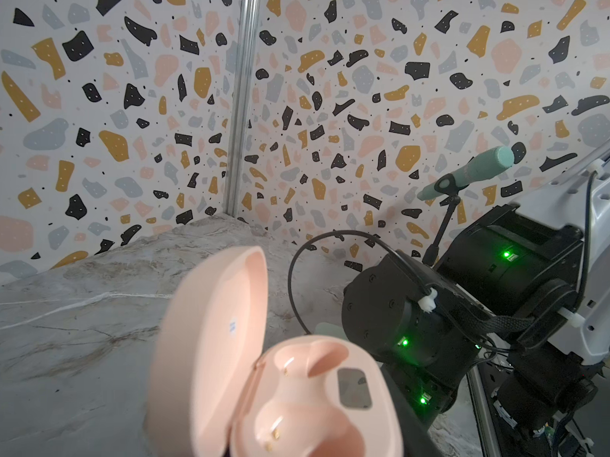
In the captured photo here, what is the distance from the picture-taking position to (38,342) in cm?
33.1

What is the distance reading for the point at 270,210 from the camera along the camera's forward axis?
0.841 m

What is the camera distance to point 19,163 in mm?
400

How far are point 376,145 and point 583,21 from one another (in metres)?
0.426

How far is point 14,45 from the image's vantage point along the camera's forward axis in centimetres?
36.3

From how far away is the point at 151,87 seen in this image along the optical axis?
1.763 feet

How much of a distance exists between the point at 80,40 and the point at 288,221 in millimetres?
560

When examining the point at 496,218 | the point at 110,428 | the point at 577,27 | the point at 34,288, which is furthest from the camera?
the point at 577,27

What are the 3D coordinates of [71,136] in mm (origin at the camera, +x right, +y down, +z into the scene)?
(-384, -142, 446)

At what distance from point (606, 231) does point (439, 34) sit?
568mm

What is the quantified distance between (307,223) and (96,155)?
0.511 m

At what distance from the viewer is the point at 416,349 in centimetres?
15.8

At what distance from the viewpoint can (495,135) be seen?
0.571m

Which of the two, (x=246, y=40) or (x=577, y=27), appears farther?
(x=246, y=40)

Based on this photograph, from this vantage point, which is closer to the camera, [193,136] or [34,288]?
[34,288]

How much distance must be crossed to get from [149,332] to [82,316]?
97 mm

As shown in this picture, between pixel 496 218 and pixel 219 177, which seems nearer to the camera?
pixel 496 218

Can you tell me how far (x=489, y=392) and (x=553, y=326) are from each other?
1.055ft

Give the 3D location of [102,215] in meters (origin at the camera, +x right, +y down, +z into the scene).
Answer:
(-0.402, -0.024, 0.528)

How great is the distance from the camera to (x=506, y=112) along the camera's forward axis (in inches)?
21.81

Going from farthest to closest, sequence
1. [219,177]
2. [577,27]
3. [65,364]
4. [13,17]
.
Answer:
1. [219,177]
2. [577,27]
3. [13,17]
4. [65,364]

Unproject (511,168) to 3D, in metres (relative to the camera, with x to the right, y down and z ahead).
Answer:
(0.477, -0.128, 0.572)

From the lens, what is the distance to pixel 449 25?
562 millimetres
